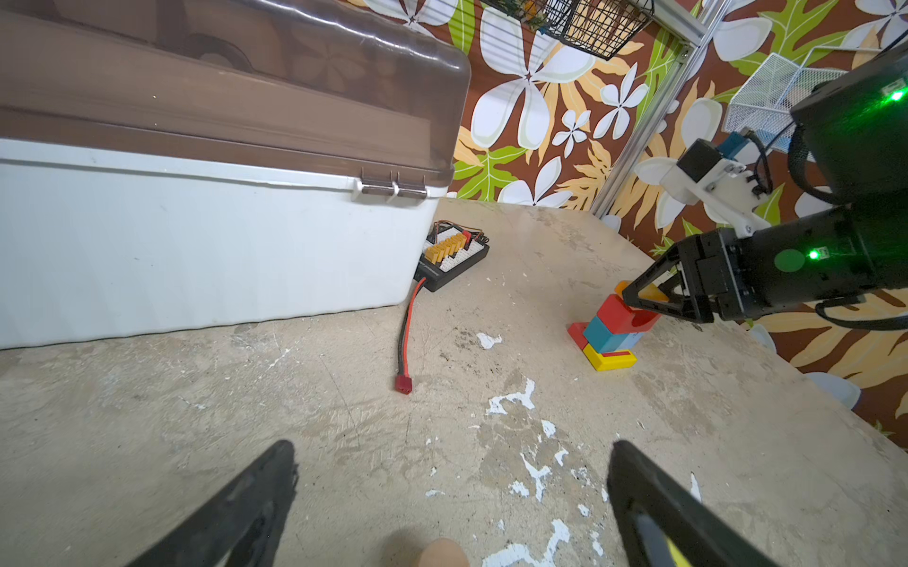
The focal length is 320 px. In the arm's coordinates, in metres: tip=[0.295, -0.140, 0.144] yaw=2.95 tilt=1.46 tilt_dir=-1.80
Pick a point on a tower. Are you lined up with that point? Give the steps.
Tower: at (611, 328)
Going straight down, the gripper lands: below the image
Offset right in the image ≈ 0.209 m
Offset up in the image ≈ 0.207 m
Image right, in the arm's axes = (cos(yaw), sin(yaw)) = (cos(2.95), sin(2.95)) = (-0.982, 0.190)
Image up, in the arm's axes = (-sin(yaw), cos(yaw)) = (-0.190, -0.982)
Move = offset right * image right + offset up * image up = 0.209 * (-0.982, 0.190) + 0.207 * (-0.190, -0.982) = (-0.245, -0.164) m
New position = tip + move = (0.295, -0.140) + (-0.245, -0.164) = (0.050, -0.304) m
Distance to move = sqrt((-0.245)^2 + (-0.164)^2) = 0.295 m
Lined up (within 0.02 m)? 0.295 >= 0.02, so no
